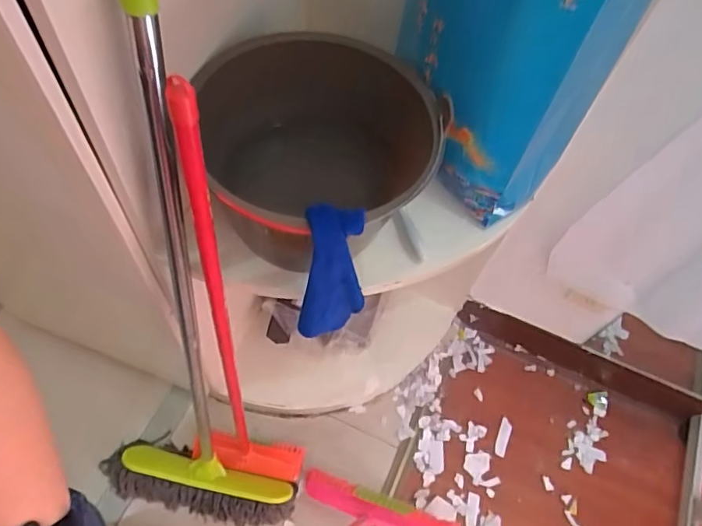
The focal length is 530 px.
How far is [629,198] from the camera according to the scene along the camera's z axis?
0.852 m

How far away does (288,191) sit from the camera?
2.573ft

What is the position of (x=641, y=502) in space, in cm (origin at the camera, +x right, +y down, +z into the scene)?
(65.9, 54.4, 123.3)

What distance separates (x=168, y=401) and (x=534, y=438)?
0.894 m

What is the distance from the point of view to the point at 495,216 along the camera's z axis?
2.428ft

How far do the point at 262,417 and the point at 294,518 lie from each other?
0.238 metres

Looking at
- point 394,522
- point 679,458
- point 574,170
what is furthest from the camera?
point 679,458

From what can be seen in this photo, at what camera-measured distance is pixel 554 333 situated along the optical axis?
1.318 metres

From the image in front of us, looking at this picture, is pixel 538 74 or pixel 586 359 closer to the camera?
pixel 538 74

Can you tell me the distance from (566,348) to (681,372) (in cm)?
34.4

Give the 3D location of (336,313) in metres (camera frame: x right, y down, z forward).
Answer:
(-0.017, 0.058, 0.611)

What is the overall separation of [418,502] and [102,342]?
2.732 feet

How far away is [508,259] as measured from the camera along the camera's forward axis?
44.35 inches

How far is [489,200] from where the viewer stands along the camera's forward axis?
0.705 meters

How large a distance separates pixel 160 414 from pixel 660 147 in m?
1.137

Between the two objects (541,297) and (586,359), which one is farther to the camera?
(586,359)

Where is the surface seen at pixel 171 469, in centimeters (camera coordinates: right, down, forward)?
(-38.8, 44.5, 113.6)

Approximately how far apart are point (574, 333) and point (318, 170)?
82.0cm

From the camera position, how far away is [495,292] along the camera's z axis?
1.264 m

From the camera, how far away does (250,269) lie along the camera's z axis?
69.2 centimetres

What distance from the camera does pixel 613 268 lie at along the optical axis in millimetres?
1011

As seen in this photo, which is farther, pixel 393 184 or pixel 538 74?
pixel 393 184

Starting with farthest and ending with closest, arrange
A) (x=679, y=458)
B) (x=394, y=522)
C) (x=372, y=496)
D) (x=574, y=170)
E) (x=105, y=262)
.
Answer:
(x=679, y=458) → (x=372, y=496) → (x=394, y=522) → (x=574, y=170) → (x=105, y=262)
